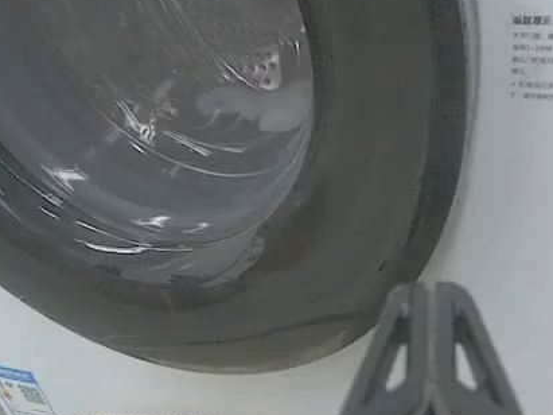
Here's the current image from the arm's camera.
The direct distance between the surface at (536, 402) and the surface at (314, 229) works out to 0.22 m.
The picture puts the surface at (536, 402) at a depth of 0.46 m.
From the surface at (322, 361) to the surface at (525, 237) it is 0.21 m.
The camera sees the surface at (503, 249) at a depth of 0.41 m.
